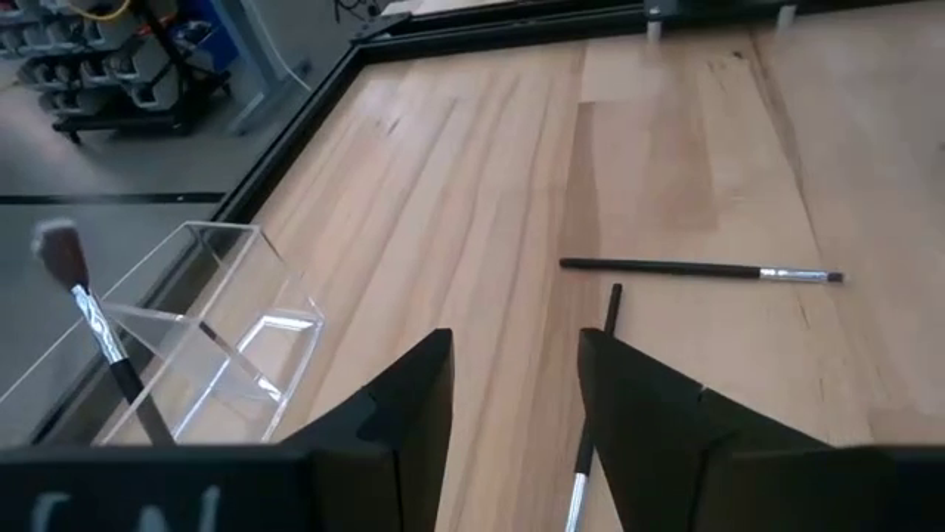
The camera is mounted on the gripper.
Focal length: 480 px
Would the silver ferrule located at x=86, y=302 get closer to the centre if the camera's view shifted left?
Answer:
Yes.
With the camera turning rightward, would whatever is at the centre of the current view leave the shot earlier or later than the silver ferrule?
Answer:
Later.
